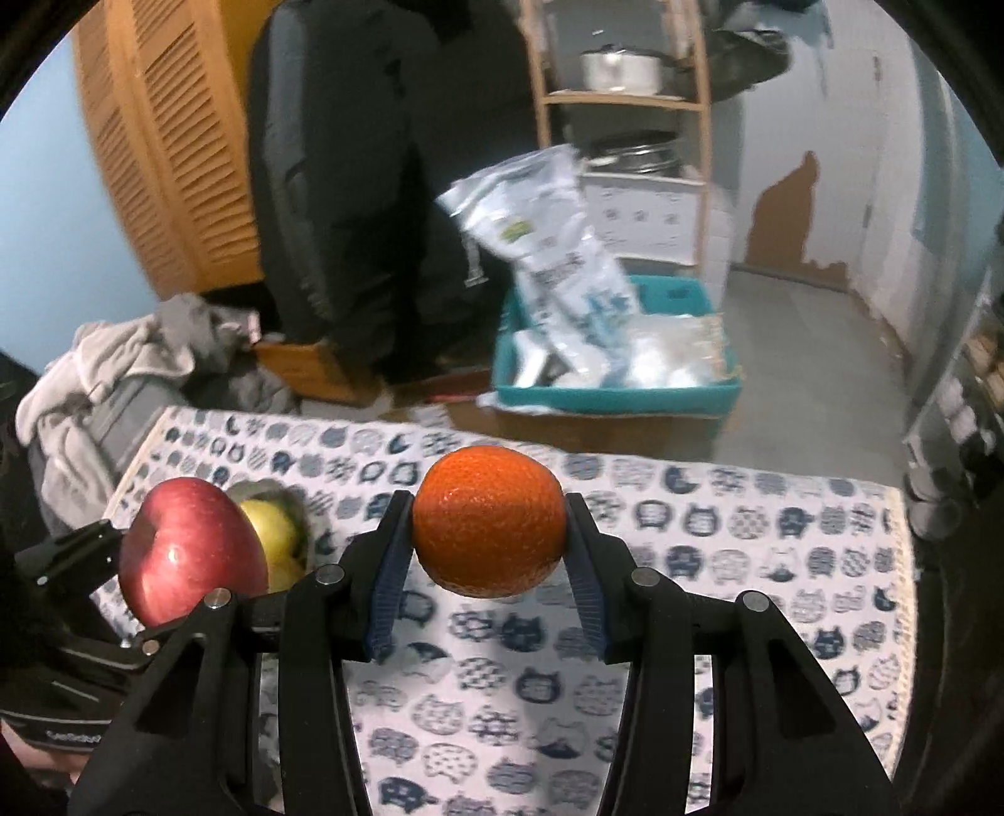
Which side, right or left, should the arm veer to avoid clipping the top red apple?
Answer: right
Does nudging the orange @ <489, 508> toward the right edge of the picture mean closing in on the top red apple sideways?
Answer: no
